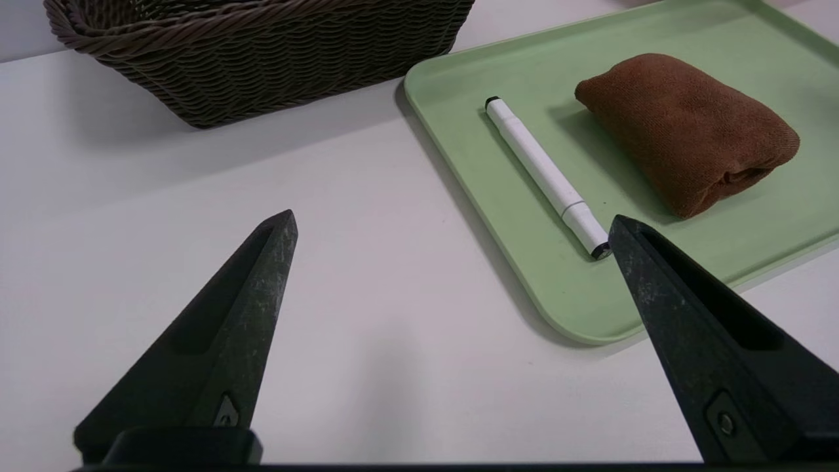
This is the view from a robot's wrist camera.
**Question:** closest to cam between the brown towel at (706,139) and the green tray at (732,37)?
**Answer:** The brown towel.

**Question:** Estimate the distance between the camera and the slim white marker pen at (572,208). A rough figure will do.
**Answer:** 268mm.

